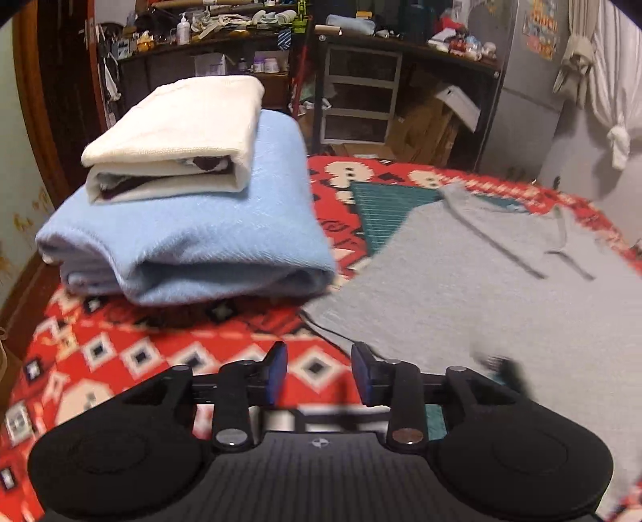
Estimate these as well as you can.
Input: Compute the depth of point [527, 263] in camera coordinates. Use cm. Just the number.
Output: 29.0
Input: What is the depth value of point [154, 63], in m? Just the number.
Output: 1.391
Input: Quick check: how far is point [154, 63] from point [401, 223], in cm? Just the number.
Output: 216.0
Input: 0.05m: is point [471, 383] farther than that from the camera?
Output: Yes
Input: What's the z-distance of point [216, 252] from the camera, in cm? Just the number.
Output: 17.7
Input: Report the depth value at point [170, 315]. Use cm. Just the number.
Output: 22.3
